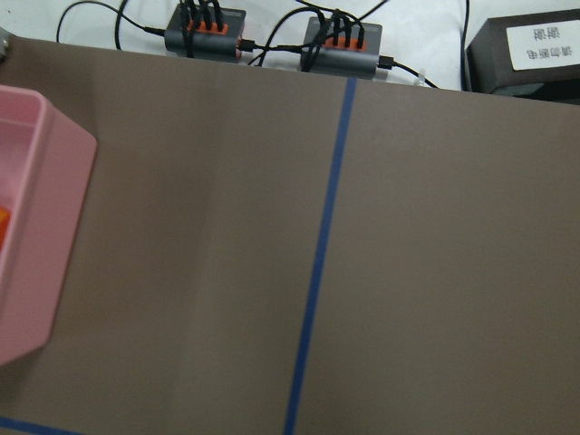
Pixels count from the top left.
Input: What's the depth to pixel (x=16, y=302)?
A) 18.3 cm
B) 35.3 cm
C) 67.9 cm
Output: B
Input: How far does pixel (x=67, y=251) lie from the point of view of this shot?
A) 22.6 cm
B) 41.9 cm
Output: B
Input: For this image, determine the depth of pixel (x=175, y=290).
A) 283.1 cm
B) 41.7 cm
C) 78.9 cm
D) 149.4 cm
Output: B
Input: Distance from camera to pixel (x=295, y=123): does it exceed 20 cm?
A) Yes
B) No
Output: A
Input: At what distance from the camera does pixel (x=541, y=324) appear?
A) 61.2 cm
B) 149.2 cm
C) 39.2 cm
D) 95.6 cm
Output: C
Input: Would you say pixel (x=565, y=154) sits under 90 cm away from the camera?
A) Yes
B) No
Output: A
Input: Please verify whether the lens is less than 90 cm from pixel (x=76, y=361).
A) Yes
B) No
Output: A
